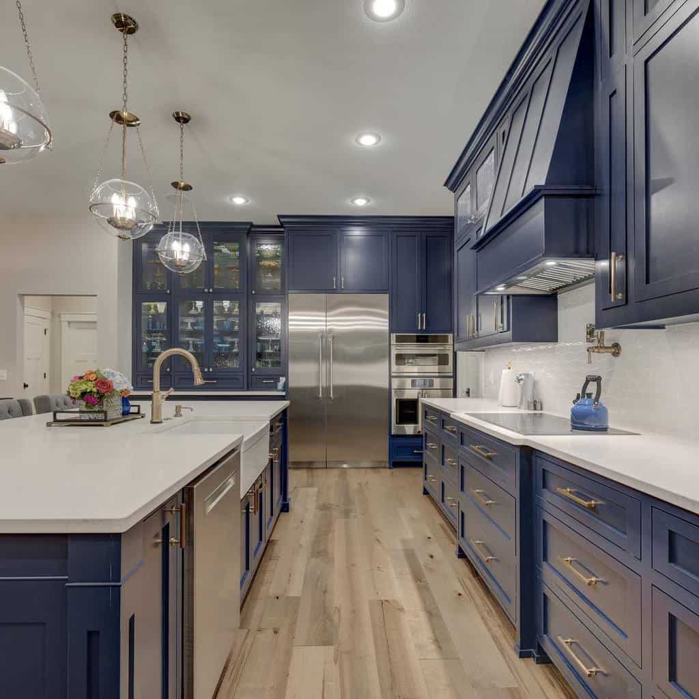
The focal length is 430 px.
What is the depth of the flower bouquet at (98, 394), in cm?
210.7
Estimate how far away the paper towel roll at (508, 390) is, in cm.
323.8
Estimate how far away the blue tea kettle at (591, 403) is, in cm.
196.6
